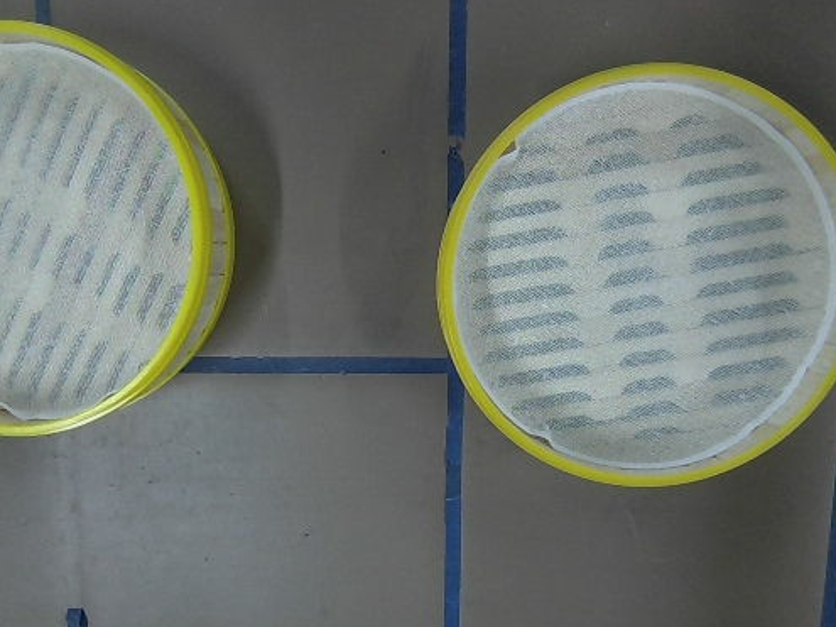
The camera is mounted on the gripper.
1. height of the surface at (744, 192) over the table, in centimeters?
about 2.6 cm
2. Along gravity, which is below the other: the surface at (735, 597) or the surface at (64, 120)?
the surface at (735, 597)
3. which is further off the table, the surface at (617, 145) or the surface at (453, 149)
the surface at (617, 145)
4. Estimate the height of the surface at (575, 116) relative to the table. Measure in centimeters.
about 3.3 cm
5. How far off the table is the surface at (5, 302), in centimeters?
about 2.9 cm
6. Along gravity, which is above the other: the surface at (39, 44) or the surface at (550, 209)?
the surface at (39, 44)
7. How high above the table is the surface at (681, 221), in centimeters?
about 2.4 cm
